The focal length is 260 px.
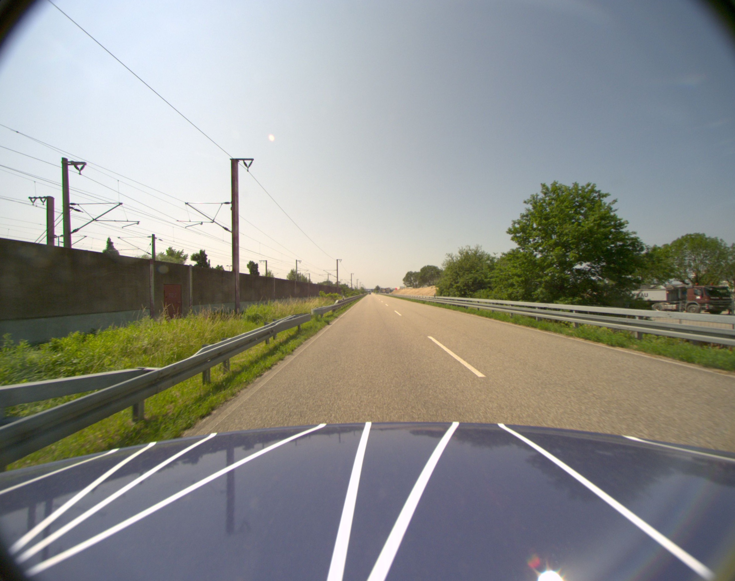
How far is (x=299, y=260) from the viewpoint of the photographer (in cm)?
7895

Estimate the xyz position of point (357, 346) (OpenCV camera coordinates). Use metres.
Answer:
(-0.35, 1.64, 7.95)

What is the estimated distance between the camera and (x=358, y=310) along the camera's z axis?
24029 millimetres

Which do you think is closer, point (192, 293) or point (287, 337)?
point (287, 337)

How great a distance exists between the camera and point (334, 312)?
21226 mm

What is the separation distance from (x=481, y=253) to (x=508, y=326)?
22.6 metres

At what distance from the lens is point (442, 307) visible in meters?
21.0

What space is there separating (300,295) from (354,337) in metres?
27.7

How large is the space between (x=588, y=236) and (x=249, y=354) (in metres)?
15.4

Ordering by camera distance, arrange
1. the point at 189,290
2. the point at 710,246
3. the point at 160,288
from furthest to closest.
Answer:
the point at 710,246 > the point at 189,290 > the point at 160,288

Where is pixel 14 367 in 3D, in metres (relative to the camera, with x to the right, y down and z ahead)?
(-6.76, 1.40, 4.92)

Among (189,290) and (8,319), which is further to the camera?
(189,290)

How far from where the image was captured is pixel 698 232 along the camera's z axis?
41229 millimetres

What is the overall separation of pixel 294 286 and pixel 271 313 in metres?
17.6

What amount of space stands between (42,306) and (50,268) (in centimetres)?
117

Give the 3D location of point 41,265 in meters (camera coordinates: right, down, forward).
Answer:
(-9.84, -0.84, 7.75)

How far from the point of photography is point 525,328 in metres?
9.71

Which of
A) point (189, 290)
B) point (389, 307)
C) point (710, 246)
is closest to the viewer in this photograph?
point (189, 290)

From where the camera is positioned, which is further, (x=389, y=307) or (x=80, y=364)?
(x=389, y=307)

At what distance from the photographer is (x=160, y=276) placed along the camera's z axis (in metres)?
12.1

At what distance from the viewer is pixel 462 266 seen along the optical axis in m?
27.4

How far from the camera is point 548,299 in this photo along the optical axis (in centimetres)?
1345

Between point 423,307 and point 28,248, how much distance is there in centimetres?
2098
